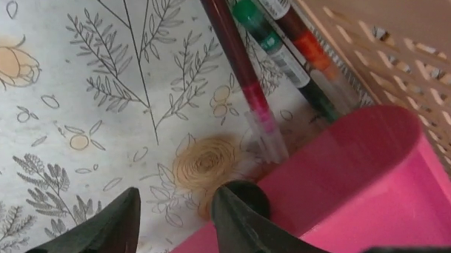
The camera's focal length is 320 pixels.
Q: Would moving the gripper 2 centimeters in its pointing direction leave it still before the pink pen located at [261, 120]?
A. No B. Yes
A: B
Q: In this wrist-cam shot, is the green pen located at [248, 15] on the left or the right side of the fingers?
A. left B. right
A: B
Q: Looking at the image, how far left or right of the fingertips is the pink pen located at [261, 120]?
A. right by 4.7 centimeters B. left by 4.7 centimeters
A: A
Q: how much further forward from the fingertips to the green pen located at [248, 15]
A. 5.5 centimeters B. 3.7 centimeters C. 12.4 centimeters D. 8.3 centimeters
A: A
